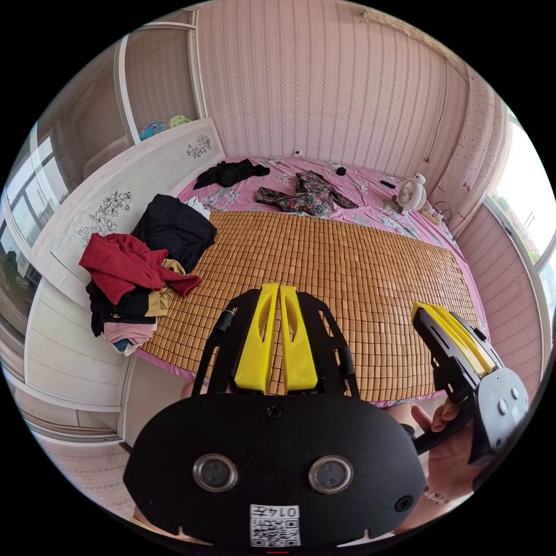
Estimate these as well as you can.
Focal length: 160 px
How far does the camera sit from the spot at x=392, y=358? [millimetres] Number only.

510

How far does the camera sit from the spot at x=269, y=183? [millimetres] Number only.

1200

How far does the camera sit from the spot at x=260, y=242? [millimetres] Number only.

819

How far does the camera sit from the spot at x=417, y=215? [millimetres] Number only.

1037

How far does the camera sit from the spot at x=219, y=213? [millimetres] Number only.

970

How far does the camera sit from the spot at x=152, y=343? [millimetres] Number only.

539

